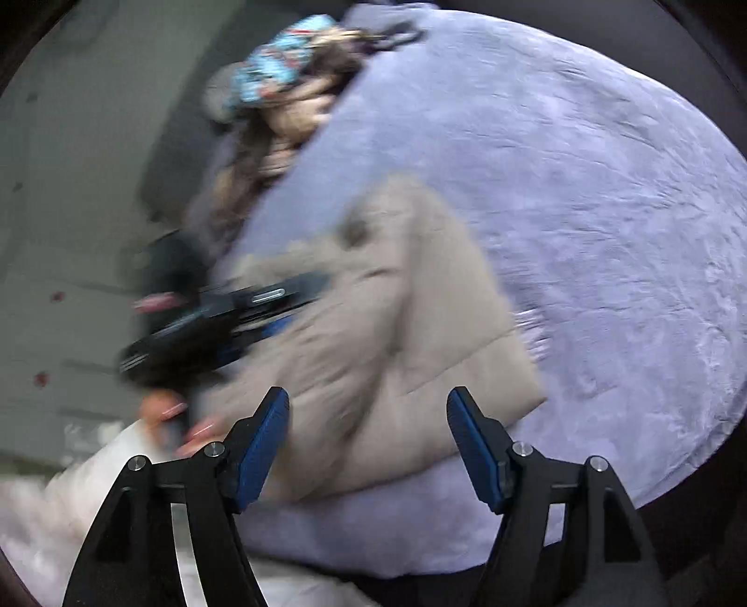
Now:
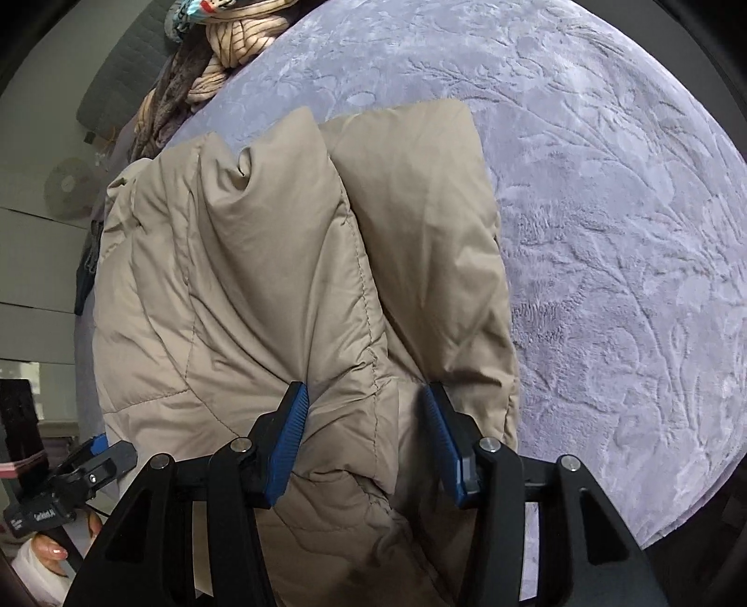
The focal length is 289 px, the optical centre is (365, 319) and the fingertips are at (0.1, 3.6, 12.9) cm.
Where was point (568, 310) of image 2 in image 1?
[580, 258]
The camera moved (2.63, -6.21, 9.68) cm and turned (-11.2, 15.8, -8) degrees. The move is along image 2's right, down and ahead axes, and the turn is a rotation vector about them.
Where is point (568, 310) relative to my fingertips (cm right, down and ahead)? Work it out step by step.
Same point in image 1: (580, 258)
Lens distortion: too large to triangulate
Depth ≈ 11.3 cm
Right of the camera ≈ 9.7 cm
Down from the camera ≈ -0.4 cm
Offset = (right, down, depth) - fingertips = (9.7, -0.4, 11.3) - (0.1, 3.6, 12.9) = (9.6, -4.0, -1.6) cm
Between the fingers? no
